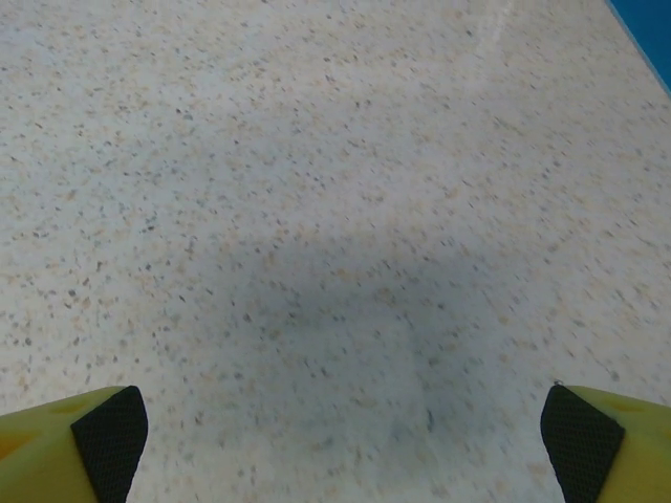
[request] Of the spot at <151, 371> and the spot at <402, 265>, which one is farther from the camera?
A. the spot at <402, 265>
B. the spot at <151, 371>
[reply] A. the spot at <402, 265>
[request] Which is closer to where the photo was taken from, the spot at <149, 121> or the spot at <626, 71>?
A. the spot at <149, 121>
B. the spot at <626, 71>
[reply] A. the spot at <149, 121>
[request] The spot at <619, 414> or the spot at <589, 328>, which one's closer?
A. the spot at <619, 414>
B. the spot at <589, 328>
[reply] A. the spot at <619, 414>
[request] Looking at this photo, what's the depth of the spot at <192, 274>?
A. 7.3 inches
B. 3.4 inches
[reply] A. 7.3 inches
